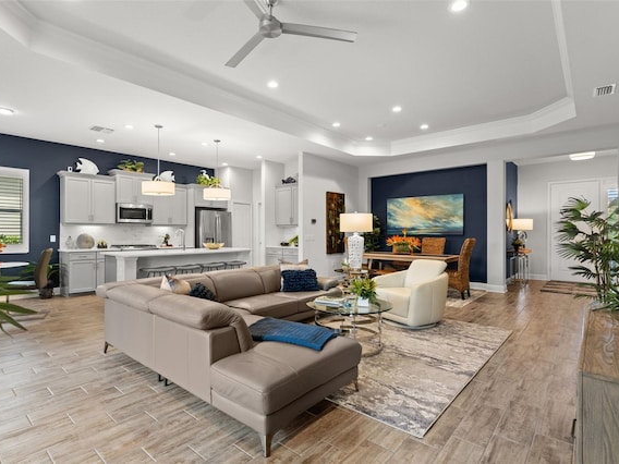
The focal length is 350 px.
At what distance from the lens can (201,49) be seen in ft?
12.3

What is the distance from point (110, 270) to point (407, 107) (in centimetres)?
604

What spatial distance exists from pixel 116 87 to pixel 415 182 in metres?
6.52

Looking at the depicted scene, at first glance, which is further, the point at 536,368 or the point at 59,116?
the point at 59,116

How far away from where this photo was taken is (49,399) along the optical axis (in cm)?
258

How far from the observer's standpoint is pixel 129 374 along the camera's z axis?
3030 mm

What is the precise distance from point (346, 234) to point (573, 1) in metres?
6.26

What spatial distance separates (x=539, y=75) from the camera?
4530mm

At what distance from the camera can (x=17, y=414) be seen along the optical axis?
2.37 meters

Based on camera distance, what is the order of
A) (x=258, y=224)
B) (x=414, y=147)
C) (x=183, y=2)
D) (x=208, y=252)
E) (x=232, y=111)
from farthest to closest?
(x=258, y=224) → (x=414, y=147) → (x=208, y=252) → (x=232, y=111) → (x=183, y=2)

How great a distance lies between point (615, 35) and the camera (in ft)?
10.3

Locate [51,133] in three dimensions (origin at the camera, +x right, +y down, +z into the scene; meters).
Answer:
(-4.54, -1.74, 6.03)

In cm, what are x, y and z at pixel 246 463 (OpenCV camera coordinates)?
(-35, 128, 193)

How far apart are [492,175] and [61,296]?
28.3ft

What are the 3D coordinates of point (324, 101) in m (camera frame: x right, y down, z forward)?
(0.22, -1.98, 5.35)

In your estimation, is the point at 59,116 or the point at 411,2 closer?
the point at 411,2

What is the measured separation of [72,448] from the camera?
2.03 m

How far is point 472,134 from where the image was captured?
6.81 m

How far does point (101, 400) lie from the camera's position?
257 centimetres

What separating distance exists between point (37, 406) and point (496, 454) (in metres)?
3.07

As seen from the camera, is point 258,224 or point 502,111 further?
point 258,224

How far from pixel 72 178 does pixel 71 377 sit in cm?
504

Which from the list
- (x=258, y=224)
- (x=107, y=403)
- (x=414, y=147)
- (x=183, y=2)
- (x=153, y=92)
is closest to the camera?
(x=107, y=403)
